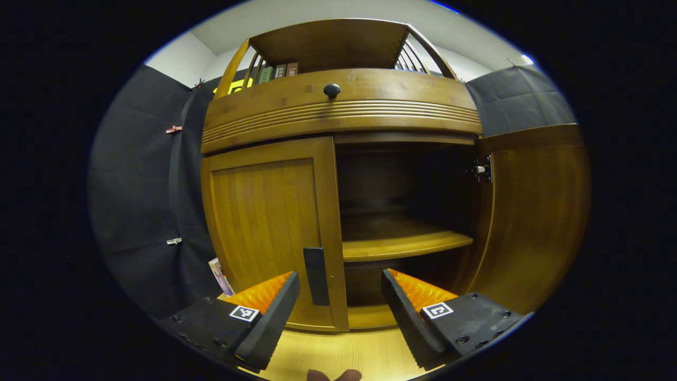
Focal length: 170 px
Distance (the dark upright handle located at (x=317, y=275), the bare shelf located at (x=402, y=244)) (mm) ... 171
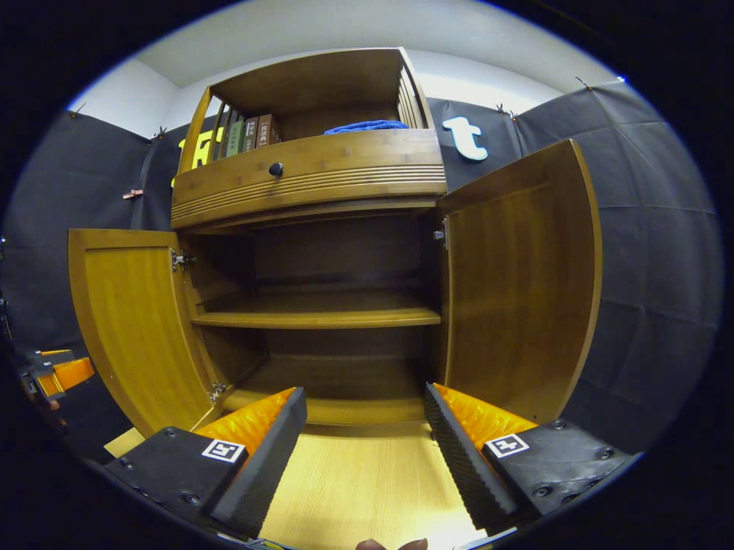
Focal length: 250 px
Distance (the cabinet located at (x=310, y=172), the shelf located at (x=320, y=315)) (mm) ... 309
